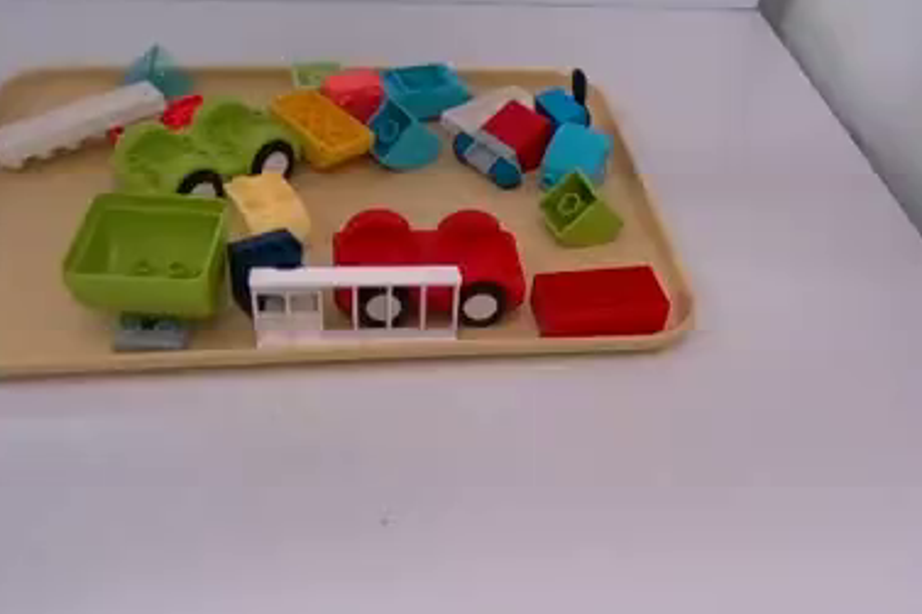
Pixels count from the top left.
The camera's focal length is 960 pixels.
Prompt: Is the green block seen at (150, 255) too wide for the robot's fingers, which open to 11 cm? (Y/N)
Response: N

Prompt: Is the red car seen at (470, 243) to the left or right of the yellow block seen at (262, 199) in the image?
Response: right

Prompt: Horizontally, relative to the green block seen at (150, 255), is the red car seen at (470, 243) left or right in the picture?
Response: right

